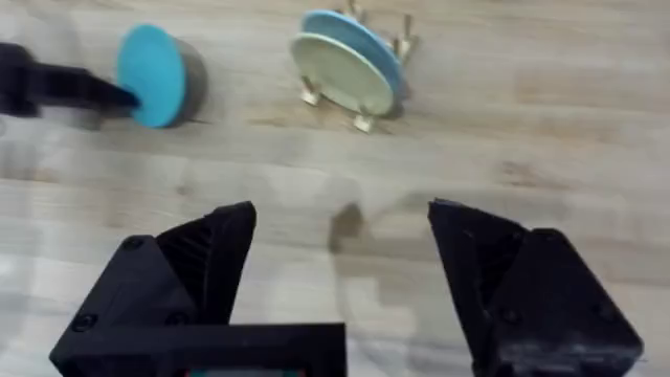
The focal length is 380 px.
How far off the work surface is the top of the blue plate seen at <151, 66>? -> Its top is 4.8 cm up.
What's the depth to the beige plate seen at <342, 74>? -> Maybe 37.5 cm.
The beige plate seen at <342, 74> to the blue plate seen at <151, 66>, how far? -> Looks like 23.6 cm.
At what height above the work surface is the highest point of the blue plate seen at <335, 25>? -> It reaches 11.7 cm.
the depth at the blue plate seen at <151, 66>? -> Depth: 44.6 cm.
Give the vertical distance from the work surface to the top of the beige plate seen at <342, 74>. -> Its top is 11.0 cm up.
